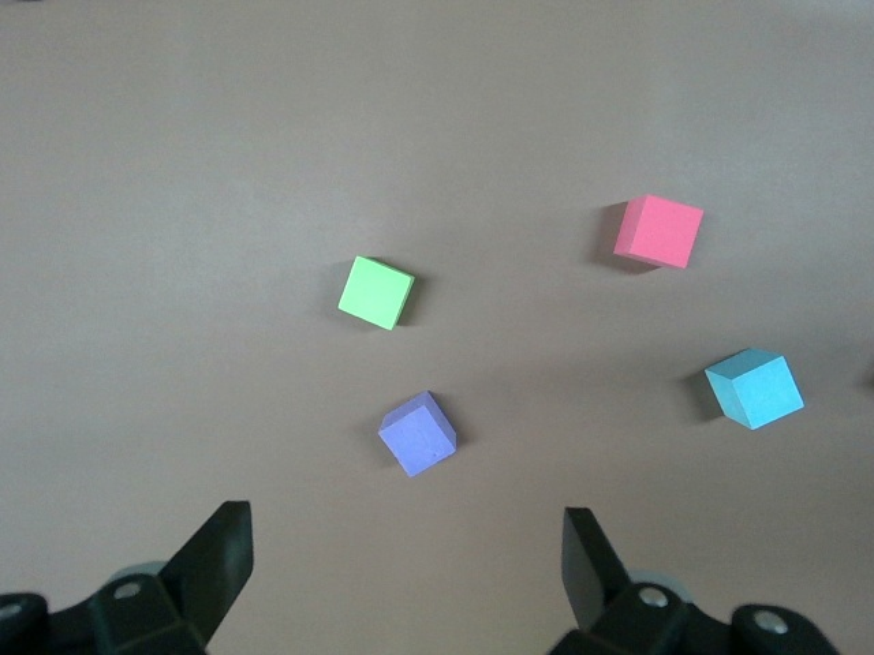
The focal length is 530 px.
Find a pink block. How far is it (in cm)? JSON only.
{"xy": [660, 228], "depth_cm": 53.3}
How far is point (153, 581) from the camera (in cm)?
10.9
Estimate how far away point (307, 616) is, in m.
0.662
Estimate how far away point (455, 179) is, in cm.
58.8
